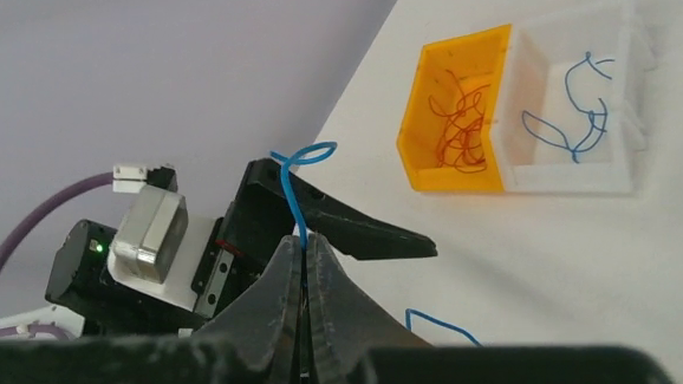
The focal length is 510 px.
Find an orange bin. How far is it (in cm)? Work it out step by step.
Location: (443, 140)
Endpoints: (449, 189), (456, 38)
Span in the image = √((456 − 449)² + (189 − 38)²) = 151 px
Actual span ≈ 18.3 cm
Distance from the camera = focal length × actual span / span in the image = 510 × 18.3 / 151 = 61.8 cm
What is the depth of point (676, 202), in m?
0.443
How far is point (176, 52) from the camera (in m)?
0.760
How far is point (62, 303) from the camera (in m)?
0.329
